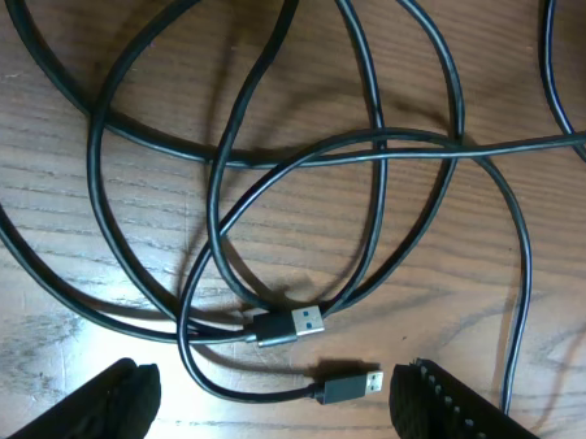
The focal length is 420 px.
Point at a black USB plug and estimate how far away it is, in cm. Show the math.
Location: (280, 329)
Opposite edges: (254, 331), (322, 320)
Size in pixels = sqrt((322 - 254)^2 + (331 - 320)^2) = 69 px
True size ≈ 3.0 cm
Distance from the camera = focal length * true size / size in pixels = 420 * 3.0 / 69 = 18.3 cm
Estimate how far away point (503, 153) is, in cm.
21.4
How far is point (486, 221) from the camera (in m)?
0.225
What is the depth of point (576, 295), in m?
0.270
